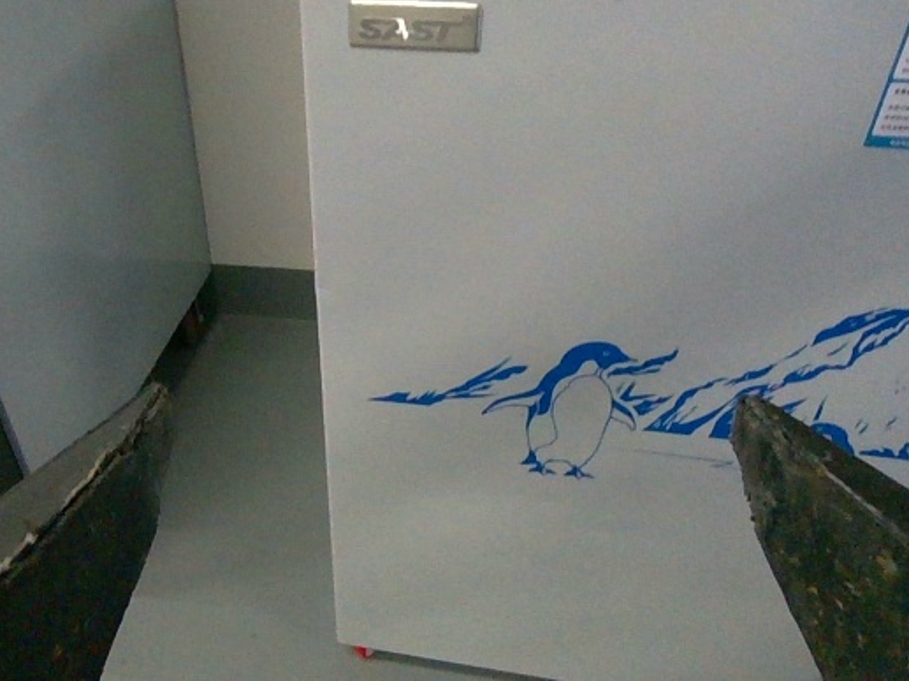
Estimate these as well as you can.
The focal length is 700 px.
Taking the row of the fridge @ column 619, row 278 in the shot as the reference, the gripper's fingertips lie below it.
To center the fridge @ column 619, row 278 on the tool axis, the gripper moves 13.5 cm to the right and 15.4 cm down.
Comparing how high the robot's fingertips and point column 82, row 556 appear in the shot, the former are higher.
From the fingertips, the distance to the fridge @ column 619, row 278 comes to 36.1 cm.
